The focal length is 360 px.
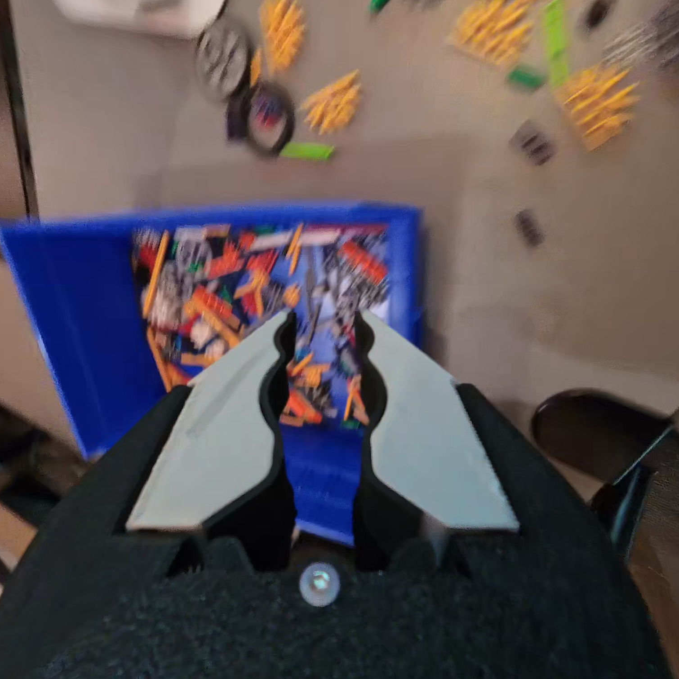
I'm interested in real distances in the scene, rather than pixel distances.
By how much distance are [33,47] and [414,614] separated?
1.561ft

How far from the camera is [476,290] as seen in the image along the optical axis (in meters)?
0.252

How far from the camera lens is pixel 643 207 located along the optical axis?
0.207 meters

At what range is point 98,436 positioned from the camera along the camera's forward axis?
335 mm

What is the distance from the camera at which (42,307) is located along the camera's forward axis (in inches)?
11.21

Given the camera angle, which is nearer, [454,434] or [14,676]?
[14,676]

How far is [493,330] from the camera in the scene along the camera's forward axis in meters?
0.258

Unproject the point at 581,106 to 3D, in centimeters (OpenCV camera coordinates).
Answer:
(12.6, -12.2, 19.9)

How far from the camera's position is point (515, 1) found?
0.638 feet

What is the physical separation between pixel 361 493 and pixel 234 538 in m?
0.027

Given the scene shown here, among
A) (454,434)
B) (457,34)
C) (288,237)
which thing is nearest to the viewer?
(454,434)

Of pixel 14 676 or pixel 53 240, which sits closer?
pixel 14 676

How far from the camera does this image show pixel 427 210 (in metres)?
0.246

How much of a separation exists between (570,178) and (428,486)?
0.220 m

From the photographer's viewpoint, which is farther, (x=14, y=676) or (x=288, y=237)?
(x=288, y=237)

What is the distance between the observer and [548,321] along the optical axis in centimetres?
24.3

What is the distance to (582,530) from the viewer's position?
62 millimetres

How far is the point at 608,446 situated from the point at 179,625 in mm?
293

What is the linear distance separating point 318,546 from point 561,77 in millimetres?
411

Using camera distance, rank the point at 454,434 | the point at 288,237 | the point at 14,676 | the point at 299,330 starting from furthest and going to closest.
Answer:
the point at 299,330 > the point at 288,237 > the point at 454,434 > the point at 14,676

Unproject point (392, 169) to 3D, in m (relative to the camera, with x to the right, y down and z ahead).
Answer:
(0.034, -0.111, 0.245)

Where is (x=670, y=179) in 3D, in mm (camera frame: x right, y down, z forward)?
(173, -83, 200)

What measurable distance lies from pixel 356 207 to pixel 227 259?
181 mm
